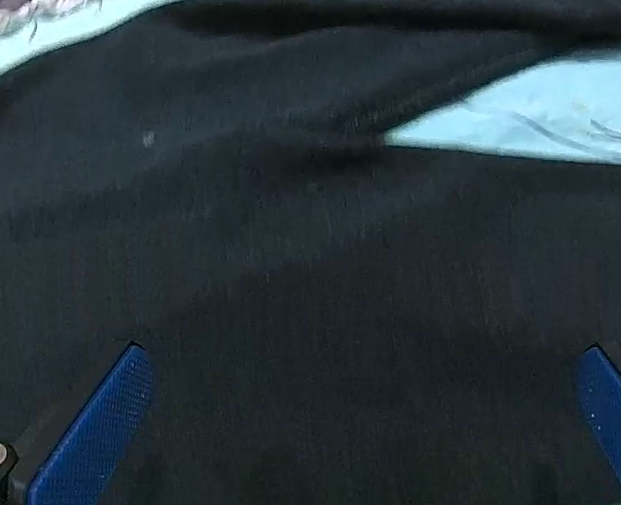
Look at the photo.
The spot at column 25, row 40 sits 321 millimeters from the camera.
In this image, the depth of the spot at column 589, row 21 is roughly 243 millimeters.
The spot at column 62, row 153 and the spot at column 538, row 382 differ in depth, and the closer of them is the spot at column 538, row 382.
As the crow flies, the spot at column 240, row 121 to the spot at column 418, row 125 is 80 millimeters.
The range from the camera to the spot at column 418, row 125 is 226 millimeters.
